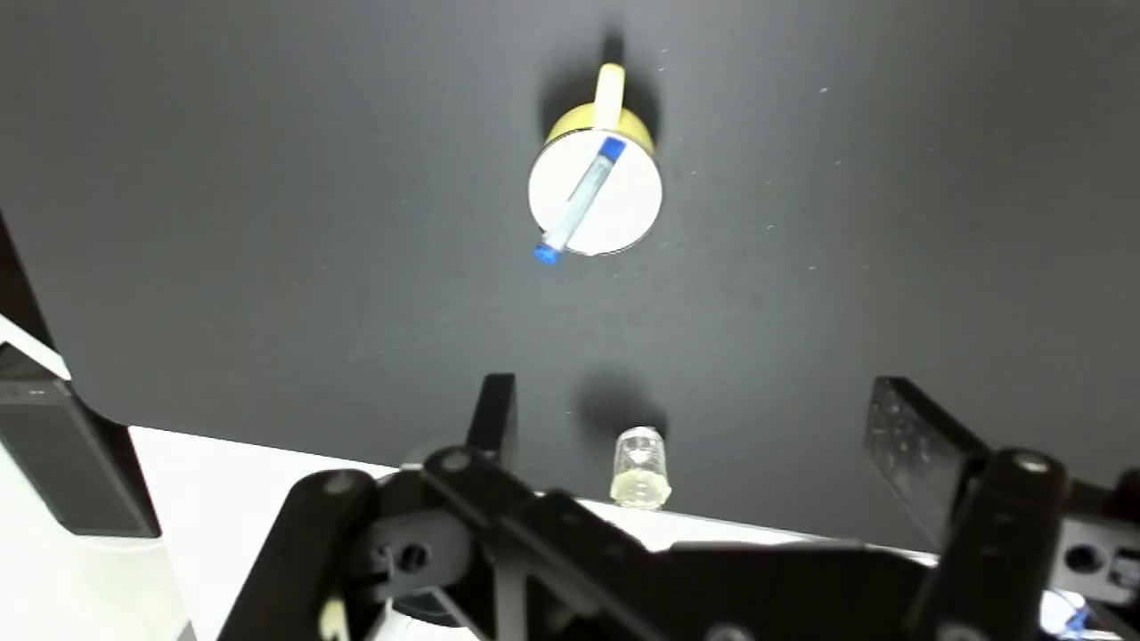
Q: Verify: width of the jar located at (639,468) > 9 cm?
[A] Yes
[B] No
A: [B] No
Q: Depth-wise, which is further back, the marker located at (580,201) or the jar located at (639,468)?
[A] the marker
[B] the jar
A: [B] the jar
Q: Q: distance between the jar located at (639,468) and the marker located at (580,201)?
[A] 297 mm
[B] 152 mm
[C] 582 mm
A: [A] 297 mm
